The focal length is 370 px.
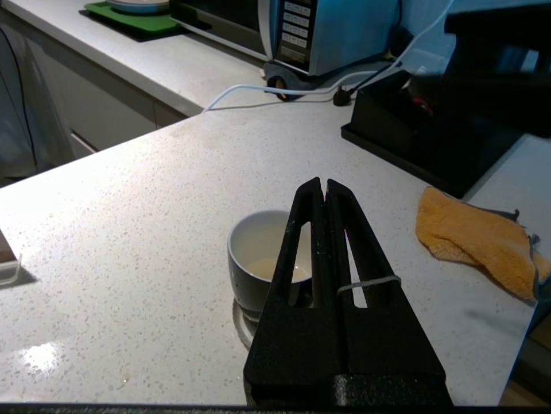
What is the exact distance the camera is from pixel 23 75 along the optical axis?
59.39 inches

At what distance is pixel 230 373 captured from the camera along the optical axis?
1.120 feet

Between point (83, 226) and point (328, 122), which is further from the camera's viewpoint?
point (328, 122)

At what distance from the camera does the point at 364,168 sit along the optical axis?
23.79 inches

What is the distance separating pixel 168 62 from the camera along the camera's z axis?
0.887 meters

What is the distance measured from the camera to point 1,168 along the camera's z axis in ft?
5.368

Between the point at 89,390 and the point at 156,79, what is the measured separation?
0.667 metres

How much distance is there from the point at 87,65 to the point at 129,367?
993mm

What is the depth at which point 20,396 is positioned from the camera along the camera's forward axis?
12.34 inches

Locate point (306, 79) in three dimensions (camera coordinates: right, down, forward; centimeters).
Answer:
(6.9, -28.3, 82.4)

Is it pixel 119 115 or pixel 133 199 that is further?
pixel 119 115

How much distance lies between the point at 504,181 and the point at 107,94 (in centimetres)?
100.5

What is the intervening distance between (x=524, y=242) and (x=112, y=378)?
1.631ft

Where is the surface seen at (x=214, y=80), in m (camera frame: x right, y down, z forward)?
(-0.134, -0.277, 0.825)

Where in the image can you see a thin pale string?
(368, 283)

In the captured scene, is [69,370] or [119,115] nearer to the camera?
[69,370]

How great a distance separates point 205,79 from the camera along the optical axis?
2.715 feet

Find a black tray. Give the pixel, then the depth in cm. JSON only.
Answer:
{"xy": [411, 132], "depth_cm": 57.7}

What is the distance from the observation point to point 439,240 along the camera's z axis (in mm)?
470
